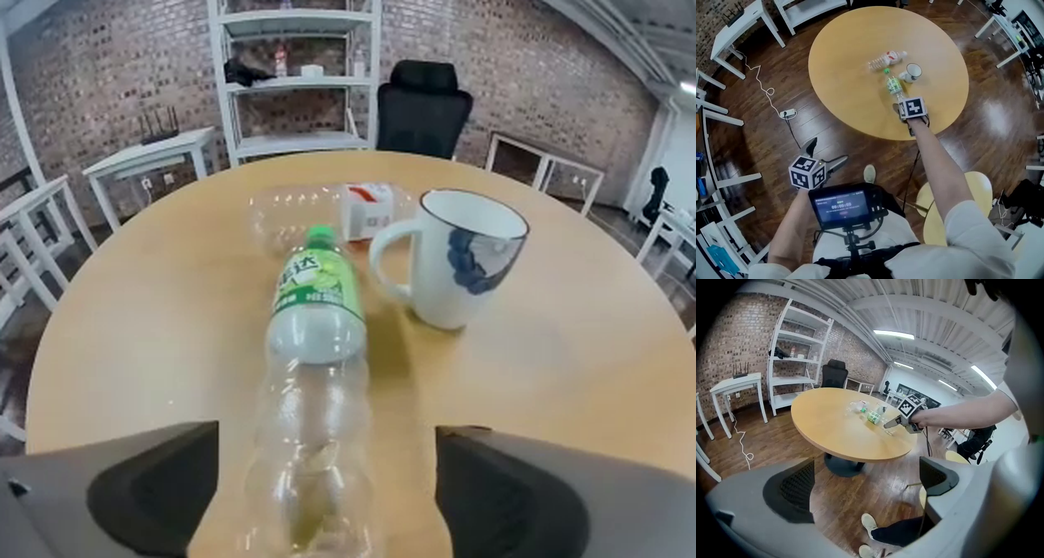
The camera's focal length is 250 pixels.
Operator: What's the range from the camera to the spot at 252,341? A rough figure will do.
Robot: 7 inches.
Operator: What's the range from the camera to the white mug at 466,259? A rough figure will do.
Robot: 6 inches.
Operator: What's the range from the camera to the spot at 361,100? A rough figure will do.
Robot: 79 inches.
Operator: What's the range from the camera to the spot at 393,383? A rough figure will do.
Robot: 6 inches.
